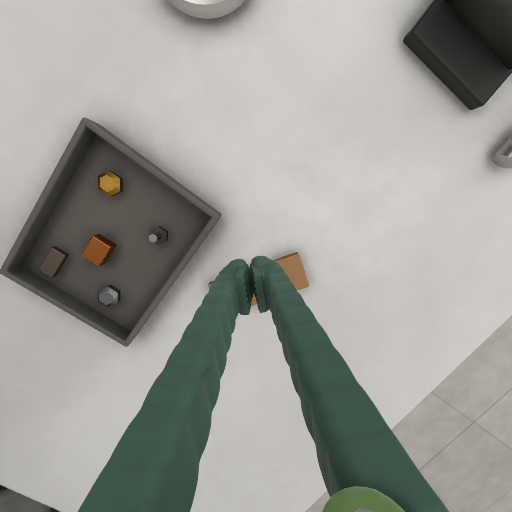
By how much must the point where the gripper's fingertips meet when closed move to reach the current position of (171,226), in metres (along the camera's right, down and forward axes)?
(-0.105, -0.061, 0.092)

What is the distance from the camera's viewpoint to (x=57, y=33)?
0.28m

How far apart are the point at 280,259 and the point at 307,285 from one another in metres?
0.05

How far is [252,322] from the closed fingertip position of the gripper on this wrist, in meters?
0.15

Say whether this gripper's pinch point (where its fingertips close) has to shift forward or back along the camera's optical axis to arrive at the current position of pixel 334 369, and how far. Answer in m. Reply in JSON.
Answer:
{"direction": "back", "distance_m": 0.144}

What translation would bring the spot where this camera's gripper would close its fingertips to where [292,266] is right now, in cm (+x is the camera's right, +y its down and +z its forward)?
(5.3, -0.8, 10.3)

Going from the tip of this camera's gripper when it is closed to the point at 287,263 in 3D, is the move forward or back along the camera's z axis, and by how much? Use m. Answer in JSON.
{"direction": "forward", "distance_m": 0.102}

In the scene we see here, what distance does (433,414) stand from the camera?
1.42 metres

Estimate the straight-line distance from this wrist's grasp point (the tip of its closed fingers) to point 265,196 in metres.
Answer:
0.14

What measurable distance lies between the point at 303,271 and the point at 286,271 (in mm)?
23

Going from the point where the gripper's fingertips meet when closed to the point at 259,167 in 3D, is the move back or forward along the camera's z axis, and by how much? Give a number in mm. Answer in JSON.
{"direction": "forward", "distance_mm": 83}

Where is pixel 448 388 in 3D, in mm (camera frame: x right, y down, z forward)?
(1053, 725, 1375)

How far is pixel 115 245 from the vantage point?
0.33m

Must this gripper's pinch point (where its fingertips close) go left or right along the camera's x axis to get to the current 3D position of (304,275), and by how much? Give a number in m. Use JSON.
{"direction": "right", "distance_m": 0.070}

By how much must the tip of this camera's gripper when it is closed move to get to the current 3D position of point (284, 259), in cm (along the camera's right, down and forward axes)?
(4.2, -1.8, 10.1)

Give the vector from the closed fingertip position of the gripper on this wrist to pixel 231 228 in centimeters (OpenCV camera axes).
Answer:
(-2.8, -5.9, 10.1)

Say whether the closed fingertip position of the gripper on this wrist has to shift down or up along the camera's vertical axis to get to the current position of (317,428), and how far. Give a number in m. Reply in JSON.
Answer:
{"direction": "down", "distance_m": 0.028}

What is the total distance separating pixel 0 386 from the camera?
382 mm

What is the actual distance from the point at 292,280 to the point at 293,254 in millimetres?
36

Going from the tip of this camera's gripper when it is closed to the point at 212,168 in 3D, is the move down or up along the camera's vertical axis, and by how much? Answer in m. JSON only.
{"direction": "up", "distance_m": 0.132}
